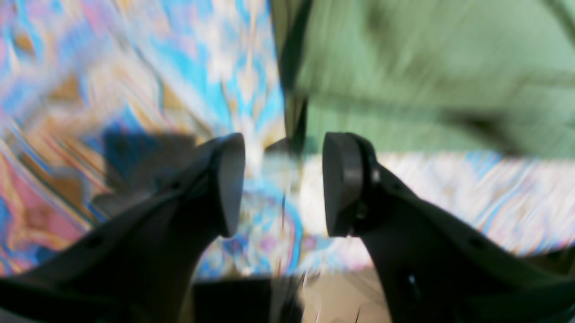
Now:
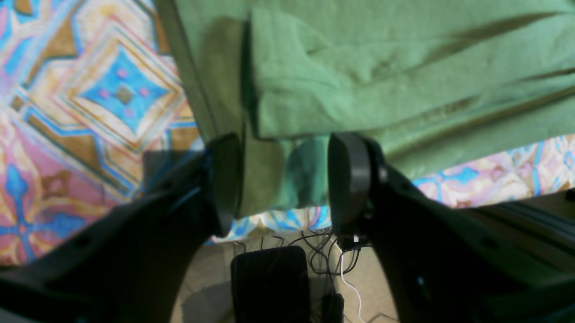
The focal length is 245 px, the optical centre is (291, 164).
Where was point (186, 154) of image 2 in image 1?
hidden
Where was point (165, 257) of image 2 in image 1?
on the gripper
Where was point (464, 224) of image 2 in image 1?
on the gripper
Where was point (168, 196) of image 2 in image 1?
on the gripper
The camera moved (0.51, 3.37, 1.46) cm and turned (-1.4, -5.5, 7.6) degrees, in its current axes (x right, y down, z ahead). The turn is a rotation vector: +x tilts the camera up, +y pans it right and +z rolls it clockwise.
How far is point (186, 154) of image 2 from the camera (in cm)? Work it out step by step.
Same point in image 1: hidden, so can't triangulate
Depth by eye ≈ 13.1 cm
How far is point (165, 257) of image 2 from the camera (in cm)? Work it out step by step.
Same point in image 1: it moves with the camera, so can't triangulate
Depth by eye ≈ 7.2 cm
